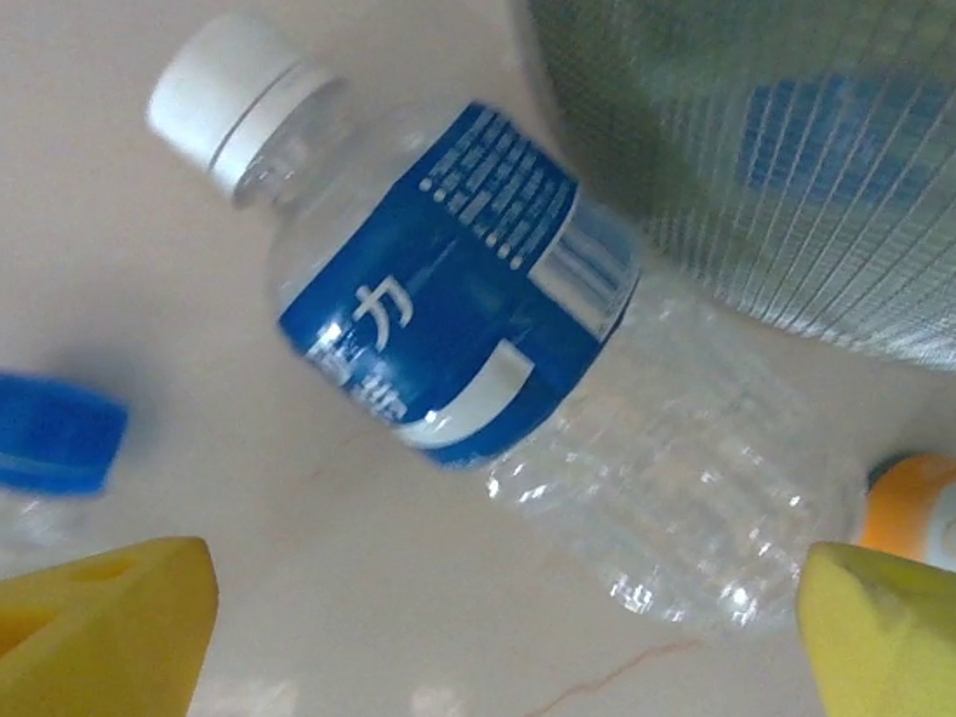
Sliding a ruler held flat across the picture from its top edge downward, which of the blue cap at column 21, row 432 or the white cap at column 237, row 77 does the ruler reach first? the white cap
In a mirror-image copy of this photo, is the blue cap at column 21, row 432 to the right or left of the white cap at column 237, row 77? right
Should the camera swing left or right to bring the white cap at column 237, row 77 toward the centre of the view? left
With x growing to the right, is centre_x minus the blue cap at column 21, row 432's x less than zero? no
